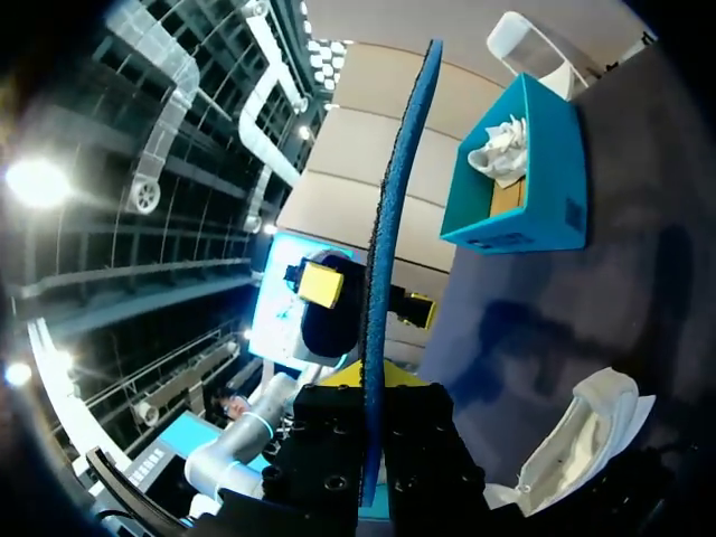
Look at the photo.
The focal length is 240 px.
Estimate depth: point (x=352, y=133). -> Around 204.3 centimeters
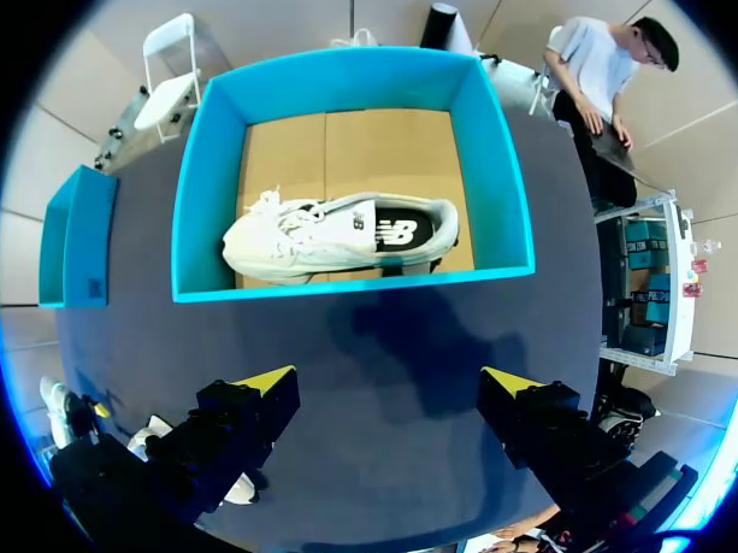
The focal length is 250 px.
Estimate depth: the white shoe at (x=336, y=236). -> Around 24.7 centimeters
